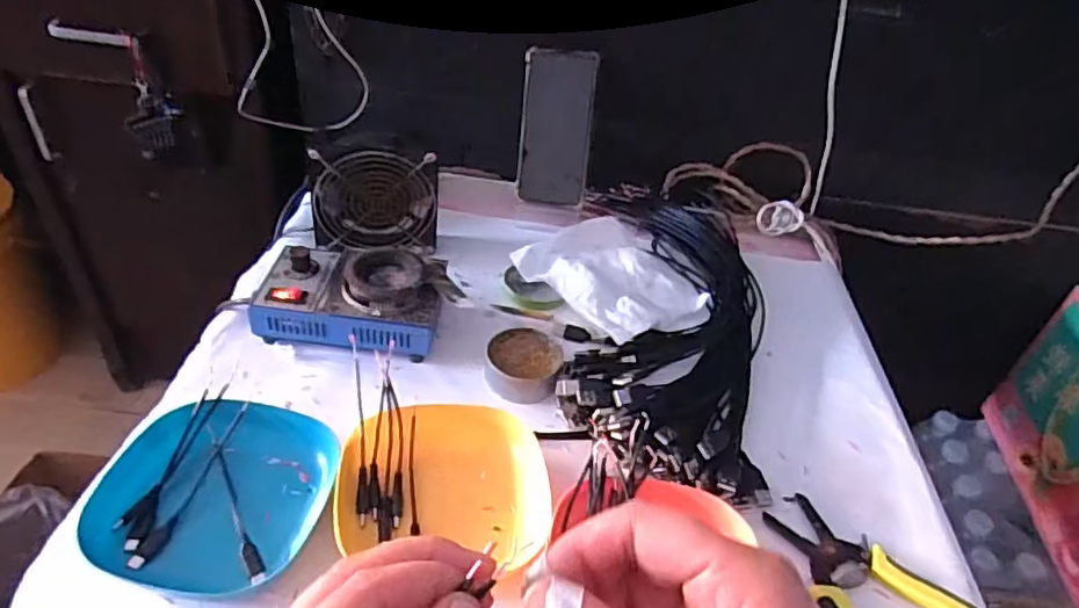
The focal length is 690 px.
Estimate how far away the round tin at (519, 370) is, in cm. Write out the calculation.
Edges: (484, 362), (563, 362)
True span across the view ≈ 6.6 cm
Span in pixels = 563 − 484 = 79 px
Distance from the camera = focal length × true span ÷ span in pixels = 690 × 6.6 ÷ 79 = 57.6 cm
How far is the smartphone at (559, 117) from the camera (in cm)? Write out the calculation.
Edges: (563, 50), (552, 205)
True span across the view ≈ 17.1 cm
Span in pixels = √((563 − 552)² + (205 − 50)²) = 155 px
Distance from the camera = focal length × true span ÷ span in pixels = 690 × 17.1 ÷ 155 = 76.1 cm
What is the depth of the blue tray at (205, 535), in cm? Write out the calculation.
Edges: (88, 498), (329, 496)
True span across the view ≈ 16.0 cm
Span in pixels = √((329 − 88)² + (498 − 496)²) = 241 px
Distance from the camera = focal length × true span ÷ span in pixels = 690 × 16.0 ÷ 241 = 45.8 cm
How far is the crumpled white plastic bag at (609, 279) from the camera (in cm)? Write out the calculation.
Edges: (510, 255), (706, 318)
True span across the view ≈ 20.4 cm
Span in pixels = √((706 − 510)² + (318 − 255)²) = 206 px
Distance from the camera = focal length × true span ÷ span in pixels = 690 × 20.4 ÷ 206 = 68.3 cm
